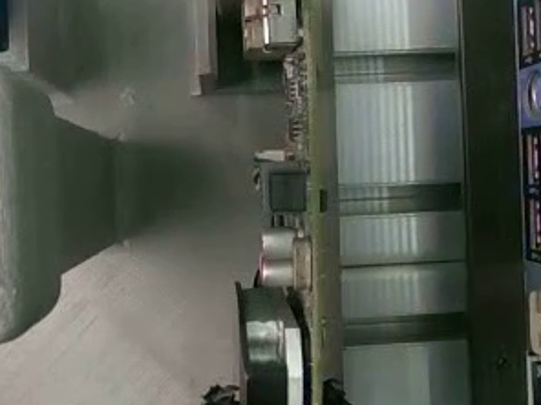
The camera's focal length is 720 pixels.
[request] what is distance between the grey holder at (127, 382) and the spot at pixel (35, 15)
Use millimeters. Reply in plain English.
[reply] Around 107 mm.
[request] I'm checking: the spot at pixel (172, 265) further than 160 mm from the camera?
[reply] Yep
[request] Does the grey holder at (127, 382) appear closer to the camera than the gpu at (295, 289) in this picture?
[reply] Nope
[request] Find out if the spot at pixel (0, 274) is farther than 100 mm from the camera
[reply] Nope
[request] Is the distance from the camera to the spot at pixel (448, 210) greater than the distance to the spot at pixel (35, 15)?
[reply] Yep
